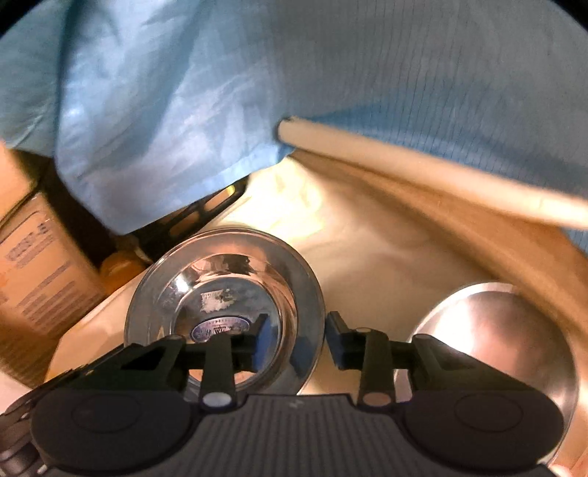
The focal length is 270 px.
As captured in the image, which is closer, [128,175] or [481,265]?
[481,265]

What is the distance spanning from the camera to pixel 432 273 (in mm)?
181

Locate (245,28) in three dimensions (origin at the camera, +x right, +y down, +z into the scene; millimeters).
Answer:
(-30, -131, 115)

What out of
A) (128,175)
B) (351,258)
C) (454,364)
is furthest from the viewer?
(351,258)

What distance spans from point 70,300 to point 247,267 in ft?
0.601

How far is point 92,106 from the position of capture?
88mm

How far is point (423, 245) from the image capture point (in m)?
0.192

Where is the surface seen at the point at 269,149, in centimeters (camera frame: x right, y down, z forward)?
(-2.1, -8.2, 20.0)

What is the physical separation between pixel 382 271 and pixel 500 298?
9.2cm

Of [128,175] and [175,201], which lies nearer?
[128,175]

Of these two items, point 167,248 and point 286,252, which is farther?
point 167,248

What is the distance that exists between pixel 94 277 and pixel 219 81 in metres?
0.199

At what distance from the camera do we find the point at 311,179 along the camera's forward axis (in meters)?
0.215

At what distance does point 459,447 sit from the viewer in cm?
3.5

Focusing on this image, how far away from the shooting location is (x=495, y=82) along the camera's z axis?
97 millimetres

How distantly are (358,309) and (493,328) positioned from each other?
0.094 meters

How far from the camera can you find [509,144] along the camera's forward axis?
122 millimetres

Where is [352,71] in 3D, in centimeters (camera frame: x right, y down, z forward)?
(3.4, -11.3, 13.8)

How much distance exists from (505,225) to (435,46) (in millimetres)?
110

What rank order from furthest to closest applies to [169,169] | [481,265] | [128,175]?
1. [169,169]
2. [128,175]
3. [481,265]

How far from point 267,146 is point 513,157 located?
17.7 cm

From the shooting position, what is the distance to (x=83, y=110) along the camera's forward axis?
0.087 metres

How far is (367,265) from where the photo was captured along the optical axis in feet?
0.660
